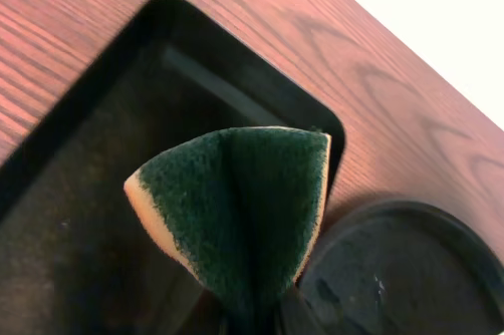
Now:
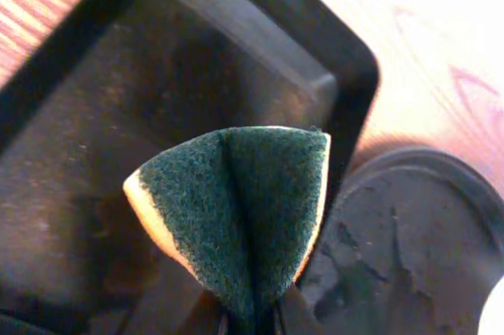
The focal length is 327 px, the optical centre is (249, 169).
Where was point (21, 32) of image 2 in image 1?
[12, 124]
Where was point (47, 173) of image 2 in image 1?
[29, 252]
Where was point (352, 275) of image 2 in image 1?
[337, 332]
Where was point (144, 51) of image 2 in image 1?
[123, 131]
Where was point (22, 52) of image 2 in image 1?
[11, 142]
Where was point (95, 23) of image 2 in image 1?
[78, 111]
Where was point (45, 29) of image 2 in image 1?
[34, 119]
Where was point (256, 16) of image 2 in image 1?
[229, 90]
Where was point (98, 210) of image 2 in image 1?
[78, 284]
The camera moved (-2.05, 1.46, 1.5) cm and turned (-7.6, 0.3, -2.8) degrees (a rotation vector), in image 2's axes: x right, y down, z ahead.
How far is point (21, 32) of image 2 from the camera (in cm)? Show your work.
In image 1: (12, 124)
Lens distortion: small
With the camera's turn undone = (12, 124) rotated by (7.6, -0.3, 2.8) degrees = (6, 66)
Shift in y = 66 - 32 = 34 px
Pixels from centre = 66 - 169 = -103 px
Depth = (focal length · move down - pixels from centre · move ahead) / shift = (327 · 1.46 - (-103) · 1.5) / 34 = (477.42 - (-154.5)) / 34 = 631.92 / 34 = 18.6 cm
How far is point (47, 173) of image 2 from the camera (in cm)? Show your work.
In image 1: (29, 252)
Lens distortion: small
With the camera's turn undone = (29, 252) rotated by (7.6, -0.3, 2.8) degrees = (29, 197)
Shift in y = 197 - 173 = 24 px
Pixels from centre = 197 - 169 = 28 px
Depth = (focal length · move down - pixels from centre · move ahead) / shift = (327 · 1.46 - 28 · 1.5) / 24 = (477.42 - 42) / 24 = 435.42 / 24 = 18.1 cm
